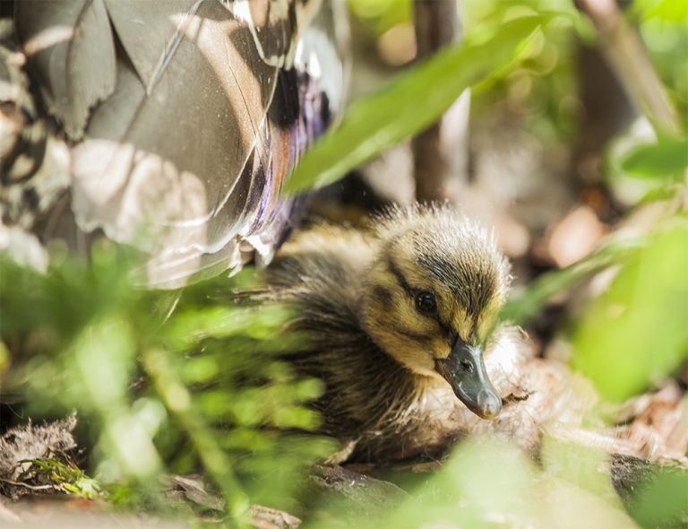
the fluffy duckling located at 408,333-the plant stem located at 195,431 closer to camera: The plant stem.
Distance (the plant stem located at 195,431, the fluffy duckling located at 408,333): 68 millimetres.
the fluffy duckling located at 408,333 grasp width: 63 millimetres.
